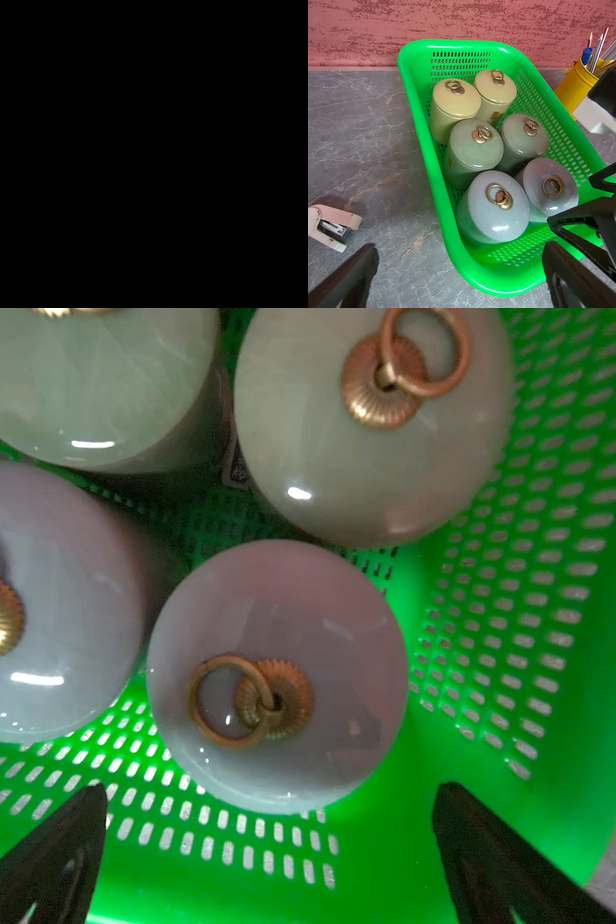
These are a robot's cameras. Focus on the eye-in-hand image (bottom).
Query: Please give the horizontal and the vertical move that line up the jaws with the canister at x=276, y=675.
A: right by 0.3 cm and up by 2.9 cm B: right by 0.3 cm and down by 2.9 cm
Result: A
Query: How deep is the canister at x=276, y=675 relative to the fingertips, in the gripper's pointing direction?
Result: 1.7 cm.
